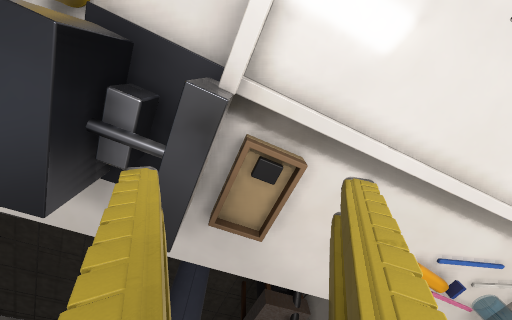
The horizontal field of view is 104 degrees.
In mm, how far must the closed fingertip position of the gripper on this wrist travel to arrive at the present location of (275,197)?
235

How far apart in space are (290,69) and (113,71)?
0.23m

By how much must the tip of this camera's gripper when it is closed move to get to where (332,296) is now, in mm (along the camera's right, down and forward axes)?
(40, 38, -48)

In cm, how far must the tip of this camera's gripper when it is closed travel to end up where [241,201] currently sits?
23.5

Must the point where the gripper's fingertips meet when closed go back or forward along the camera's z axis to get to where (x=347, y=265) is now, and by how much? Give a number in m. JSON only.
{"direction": "back", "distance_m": 0.063}

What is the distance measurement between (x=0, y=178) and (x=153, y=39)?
0.713ft

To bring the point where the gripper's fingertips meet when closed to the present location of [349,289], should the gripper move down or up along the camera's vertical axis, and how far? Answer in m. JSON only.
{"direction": "down", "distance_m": 0.019}

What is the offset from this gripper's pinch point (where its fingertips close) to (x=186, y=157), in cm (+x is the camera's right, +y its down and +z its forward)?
(-6.5, -3.0, 5.3)

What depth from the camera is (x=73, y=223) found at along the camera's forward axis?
399mm

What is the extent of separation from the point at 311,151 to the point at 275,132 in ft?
0.24

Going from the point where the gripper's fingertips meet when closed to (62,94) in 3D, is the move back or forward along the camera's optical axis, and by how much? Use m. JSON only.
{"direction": "forward", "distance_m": 0.036}

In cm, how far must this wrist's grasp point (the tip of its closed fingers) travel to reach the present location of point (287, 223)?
30.4

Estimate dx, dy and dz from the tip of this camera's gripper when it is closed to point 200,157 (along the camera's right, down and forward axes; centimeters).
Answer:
(-5.2, -3.0, 5.4)

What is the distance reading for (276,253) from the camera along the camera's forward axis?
1.492 feet

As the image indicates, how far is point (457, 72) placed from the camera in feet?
1.01

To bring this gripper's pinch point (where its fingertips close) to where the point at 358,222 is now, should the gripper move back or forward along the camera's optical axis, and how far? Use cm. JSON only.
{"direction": "back", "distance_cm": 4.9}

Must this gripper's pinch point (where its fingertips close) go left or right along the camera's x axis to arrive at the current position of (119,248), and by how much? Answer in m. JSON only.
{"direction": "left", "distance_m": 0.044}

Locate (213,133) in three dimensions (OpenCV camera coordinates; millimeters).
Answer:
(-40, -25, 189)

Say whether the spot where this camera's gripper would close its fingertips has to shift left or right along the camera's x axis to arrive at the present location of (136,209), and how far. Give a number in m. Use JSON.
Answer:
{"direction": "left", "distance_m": 0.050}

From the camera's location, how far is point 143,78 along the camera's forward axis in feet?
0.89
